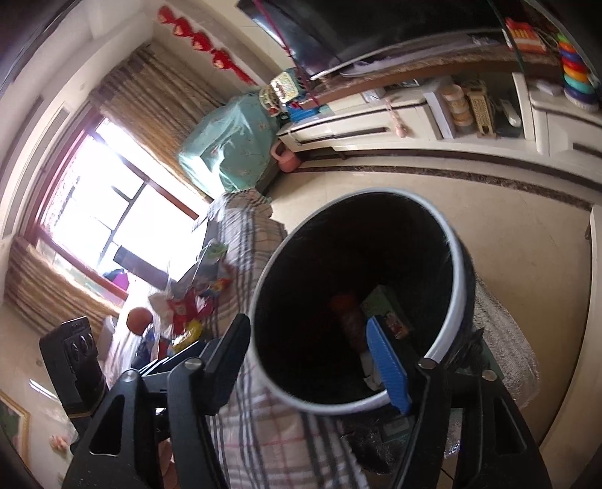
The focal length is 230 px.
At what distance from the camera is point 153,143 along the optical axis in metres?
1.713

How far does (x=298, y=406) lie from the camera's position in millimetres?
136

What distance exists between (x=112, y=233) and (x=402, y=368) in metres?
3.771

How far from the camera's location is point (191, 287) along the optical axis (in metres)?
0.340

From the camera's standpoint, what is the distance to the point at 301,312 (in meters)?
0.263

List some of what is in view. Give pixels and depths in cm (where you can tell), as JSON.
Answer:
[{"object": "green carton", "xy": [384, 304], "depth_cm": 29.5}, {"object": "window", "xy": [93, 211]}, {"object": "red tube", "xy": [347, 313], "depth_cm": 27.1}]

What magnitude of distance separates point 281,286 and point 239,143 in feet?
5.032

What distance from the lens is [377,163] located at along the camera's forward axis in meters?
1.078

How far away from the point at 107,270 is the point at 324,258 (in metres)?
3.301

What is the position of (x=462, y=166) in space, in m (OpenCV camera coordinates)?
(0.629, -0.364, 0.716)

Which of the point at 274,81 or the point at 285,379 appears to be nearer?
the point at 285,379

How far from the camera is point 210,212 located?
0.637 metres

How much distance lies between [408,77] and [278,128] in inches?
44.39

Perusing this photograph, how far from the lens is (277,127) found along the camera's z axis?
1.489m

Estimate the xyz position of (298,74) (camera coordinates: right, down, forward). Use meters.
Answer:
(-0.042, -1.095, 1.063)

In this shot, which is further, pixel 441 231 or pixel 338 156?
pixel 338 156

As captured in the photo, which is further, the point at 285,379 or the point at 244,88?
the point at 244,88

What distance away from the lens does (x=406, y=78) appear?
0.575 metres
